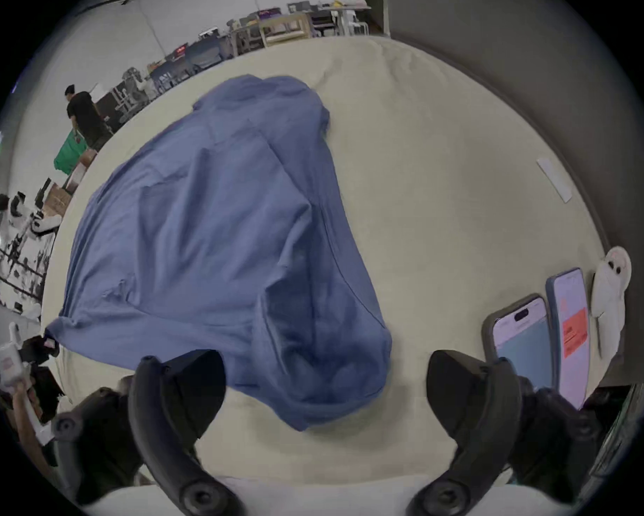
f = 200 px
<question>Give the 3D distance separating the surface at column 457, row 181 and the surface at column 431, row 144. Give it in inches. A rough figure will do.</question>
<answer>2 inches</answer>
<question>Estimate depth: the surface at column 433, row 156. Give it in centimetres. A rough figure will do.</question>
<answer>17 centimetres</answer>
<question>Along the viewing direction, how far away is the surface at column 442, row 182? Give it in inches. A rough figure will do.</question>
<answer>6 inches</answer>
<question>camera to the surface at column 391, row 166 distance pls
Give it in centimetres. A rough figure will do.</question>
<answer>17 centimetres</answer>
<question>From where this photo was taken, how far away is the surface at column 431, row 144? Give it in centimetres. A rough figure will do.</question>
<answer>17 centimetres</answer>
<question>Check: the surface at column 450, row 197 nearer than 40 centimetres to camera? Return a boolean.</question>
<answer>True</answer>
